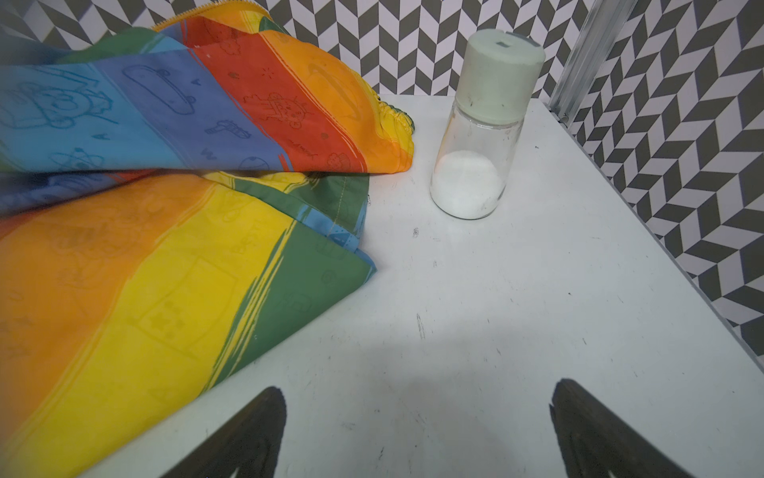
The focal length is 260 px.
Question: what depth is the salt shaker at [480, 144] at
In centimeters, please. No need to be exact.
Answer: 19 centimeters

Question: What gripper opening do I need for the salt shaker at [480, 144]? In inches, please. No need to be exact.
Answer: 2 inches

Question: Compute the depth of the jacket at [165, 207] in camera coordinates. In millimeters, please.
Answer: 169 millimeters

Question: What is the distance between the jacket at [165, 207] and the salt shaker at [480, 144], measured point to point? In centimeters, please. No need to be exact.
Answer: 21 centimeters

